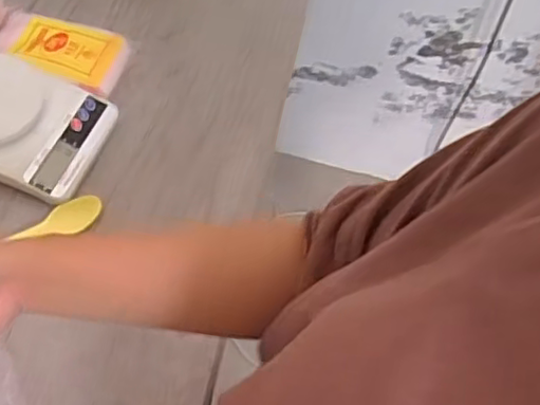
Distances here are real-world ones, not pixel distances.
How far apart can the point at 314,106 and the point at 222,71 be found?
706 millimetres

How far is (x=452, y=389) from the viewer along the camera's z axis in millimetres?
230

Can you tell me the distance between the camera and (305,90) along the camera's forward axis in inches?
54.13

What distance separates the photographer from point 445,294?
25.2 centimetres

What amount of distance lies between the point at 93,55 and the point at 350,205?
415 mm

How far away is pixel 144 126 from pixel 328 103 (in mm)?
760

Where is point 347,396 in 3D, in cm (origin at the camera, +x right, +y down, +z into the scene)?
(2.6, 6.9, 25.4)

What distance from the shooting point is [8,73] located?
2.072 feet

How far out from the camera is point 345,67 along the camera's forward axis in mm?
1312

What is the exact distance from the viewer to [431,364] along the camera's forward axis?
0.238 meters

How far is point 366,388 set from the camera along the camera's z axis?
9.81 inches

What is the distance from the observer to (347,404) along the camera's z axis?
0.252 meters

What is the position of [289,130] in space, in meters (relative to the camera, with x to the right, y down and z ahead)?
(0.032, -0.155, 1.470)

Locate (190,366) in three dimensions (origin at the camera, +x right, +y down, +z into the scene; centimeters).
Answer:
(-6.6, 13.1, 54.1)

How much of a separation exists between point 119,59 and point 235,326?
1.227 feet

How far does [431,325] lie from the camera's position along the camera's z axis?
0.246 m

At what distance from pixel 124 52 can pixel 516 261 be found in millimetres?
536
